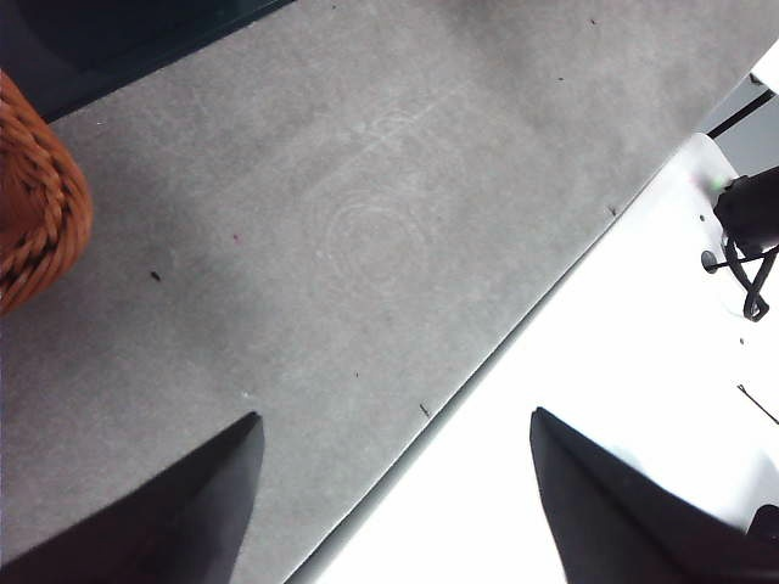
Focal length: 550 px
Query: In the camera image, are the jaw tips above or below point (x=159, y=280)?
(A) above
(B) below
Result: (B) below
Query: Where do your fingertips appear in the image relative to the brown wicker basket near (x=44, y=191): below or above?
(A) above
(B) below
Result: (B) below
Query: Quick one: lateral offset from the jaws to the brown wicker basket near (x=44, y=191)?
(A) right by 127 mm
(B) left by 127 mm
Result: (B) left by 127 mm
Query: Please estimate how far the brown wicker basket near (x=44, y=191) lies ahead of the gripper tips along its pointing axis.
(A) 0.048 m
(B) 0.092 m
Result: (B) 0.092 m
